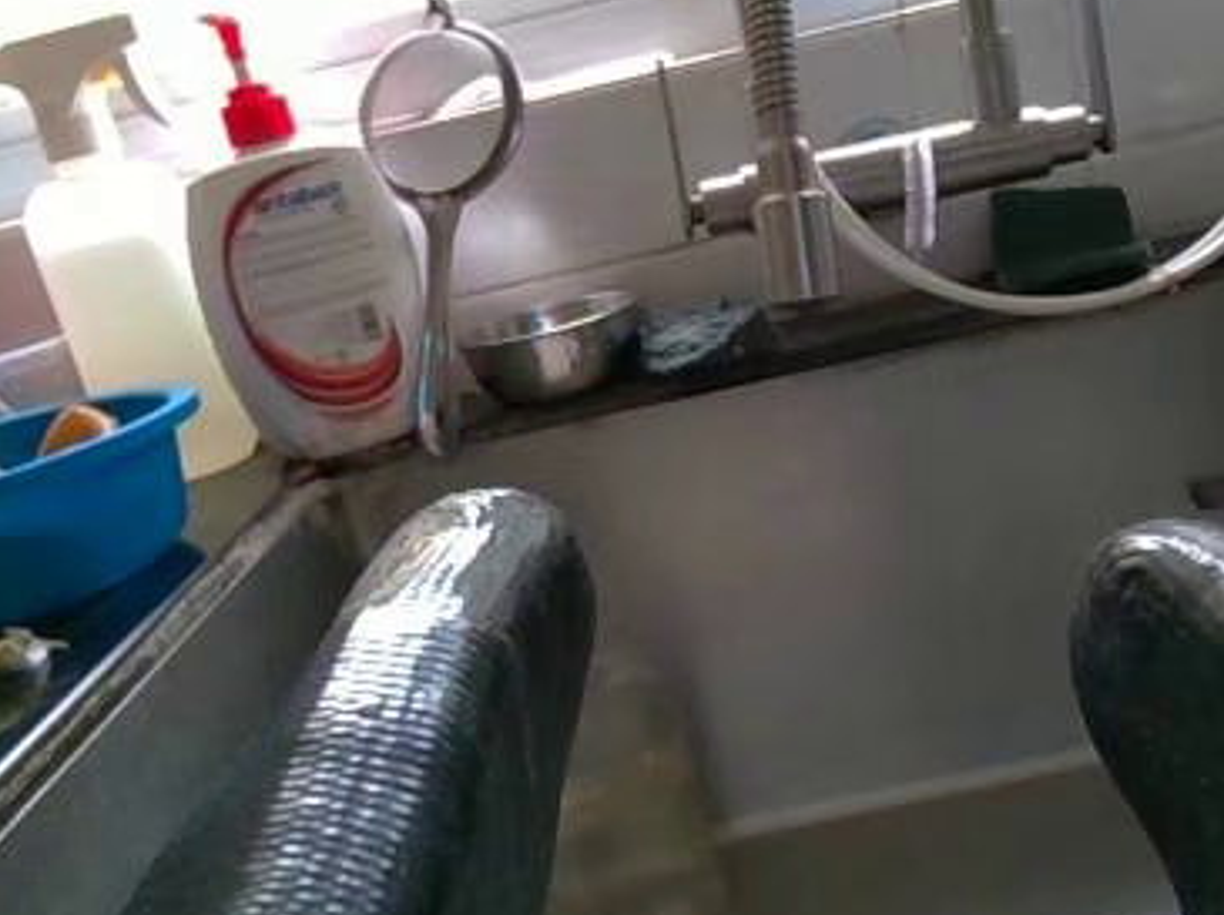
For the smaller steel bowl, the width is 7.7cm.
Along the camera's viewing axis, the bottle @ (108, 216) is 59.0cm out.
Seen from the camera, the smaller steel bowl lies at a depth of 59.5cm.
